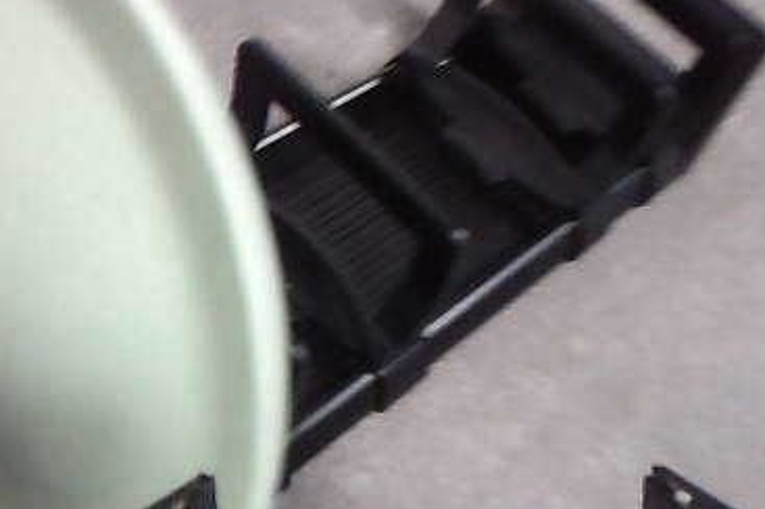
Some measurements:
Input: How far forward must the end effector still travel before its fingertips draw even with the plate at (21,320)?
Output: ~10.6 cm.
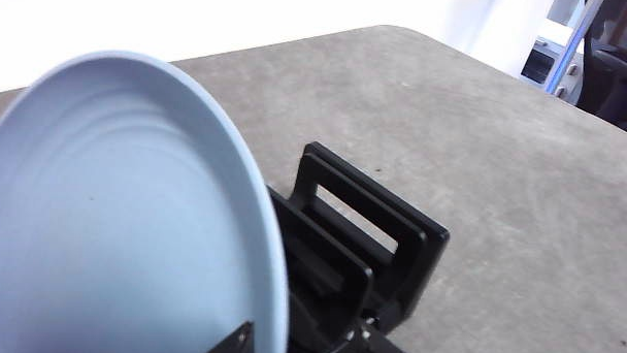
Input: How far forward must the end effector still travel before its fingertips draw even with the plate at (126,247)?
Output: ~5.9 cm.
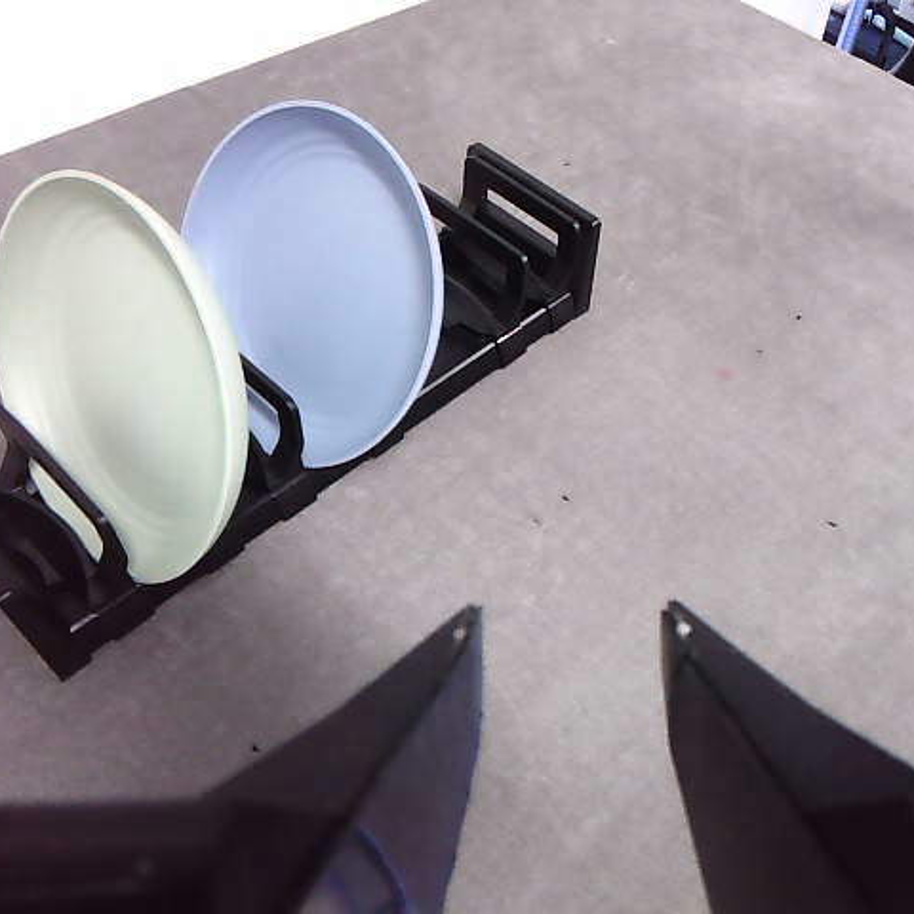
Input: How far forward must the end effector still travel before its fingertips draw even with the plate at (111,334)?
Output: ~32.1 cm.
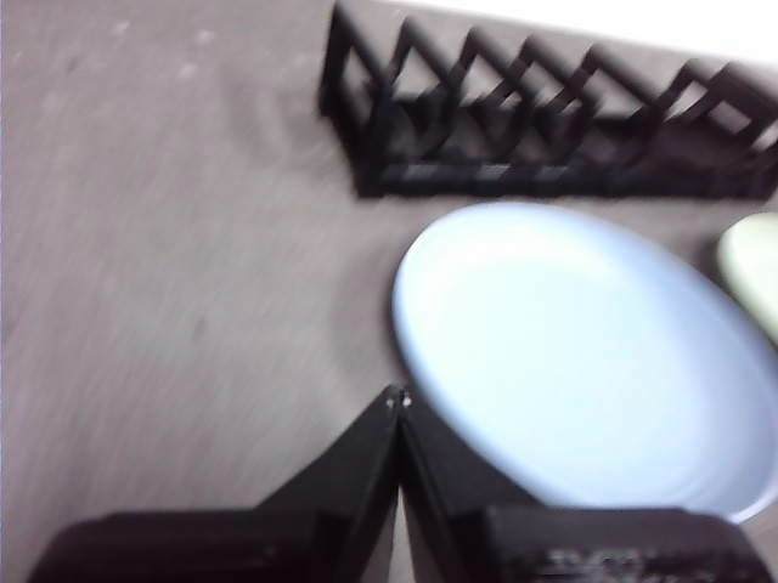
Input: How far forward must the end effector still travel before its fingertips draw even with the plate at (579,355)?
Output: ~14.7 cm.
